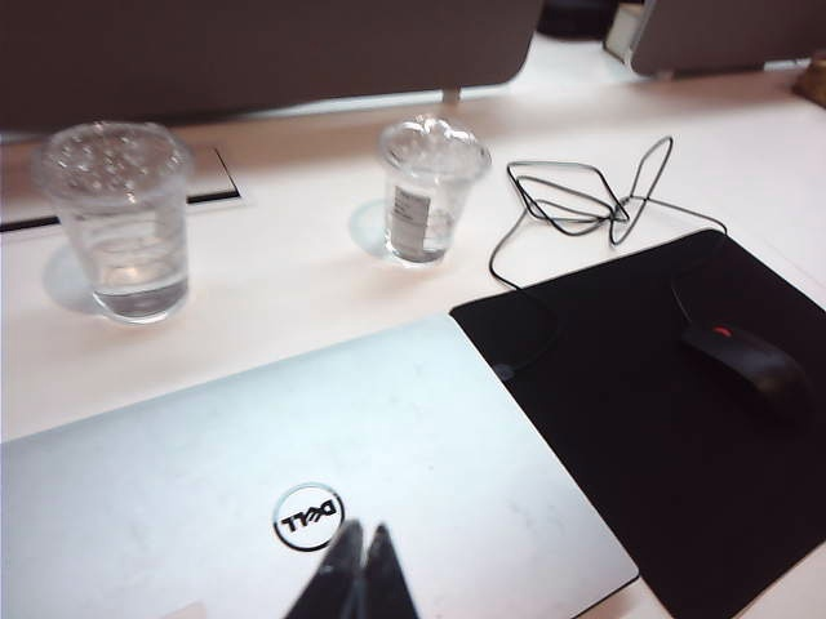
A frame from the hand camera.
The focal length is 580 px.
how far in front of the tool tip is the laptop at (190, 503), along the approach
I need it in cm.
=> 17.4 cm
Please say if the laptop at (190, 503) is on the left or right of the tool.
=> left
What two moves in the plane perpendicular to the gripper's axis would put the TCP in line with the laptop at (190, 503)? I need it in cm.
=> 12.5 cm left; 17.8 cm down
